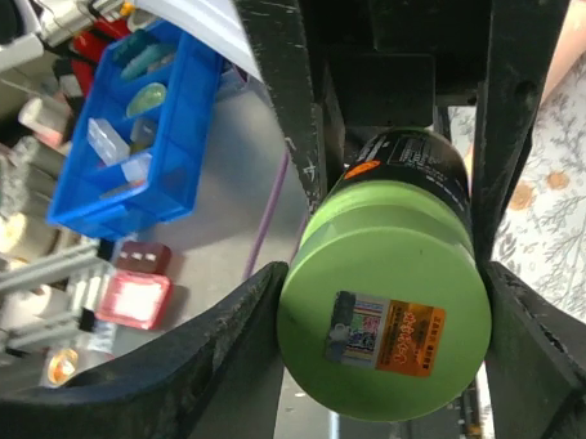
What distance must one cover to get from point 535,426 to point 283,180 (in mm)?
626

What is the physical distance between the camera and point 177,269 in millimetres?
756

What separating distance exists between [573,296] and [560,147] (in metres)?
0.15

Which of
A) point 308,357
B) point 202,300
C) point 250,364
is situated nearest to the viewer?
point 250,364

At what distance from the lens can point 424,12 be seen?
171mm

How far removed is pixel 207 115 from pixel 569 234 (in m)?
0.57

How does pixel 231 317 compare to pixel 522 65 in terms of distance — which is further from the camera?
pixel 522 65

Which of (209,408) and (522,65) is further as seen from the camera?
(522,65)

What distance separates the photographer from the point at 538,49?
15.3 cm

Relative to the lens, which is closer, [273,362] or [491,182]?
[273,362]

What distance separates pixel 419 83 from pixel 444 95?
0.056 ft

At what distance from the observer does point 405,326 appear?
12.5 centimetres

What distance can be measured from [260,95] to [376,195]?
2.318 ft

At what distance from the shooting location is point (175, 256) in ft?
2.52

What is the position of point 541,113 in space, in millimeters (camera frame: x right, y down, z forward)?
(253, -108, 533)

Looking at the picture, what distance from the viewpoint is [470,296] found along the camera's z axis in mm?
120

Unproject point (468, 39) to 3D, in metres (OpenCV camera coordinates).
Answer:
(0.059, -0.060, 0.178)

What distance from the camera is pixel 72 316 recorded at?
813 mm

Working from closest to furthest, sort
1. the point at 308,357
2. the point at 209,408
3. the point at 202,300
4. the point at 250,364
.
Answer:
the point at 209,408
the point at 250,364
the point at 308,357
the point at 202,300

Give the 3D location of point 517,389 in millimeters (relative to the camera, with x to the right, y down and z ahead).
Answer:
(41, 32, 98)

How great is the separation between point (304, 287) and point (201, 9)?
39.6 cm

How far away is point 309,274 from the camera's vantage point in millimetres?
126

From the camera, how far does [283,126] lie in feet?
0.62
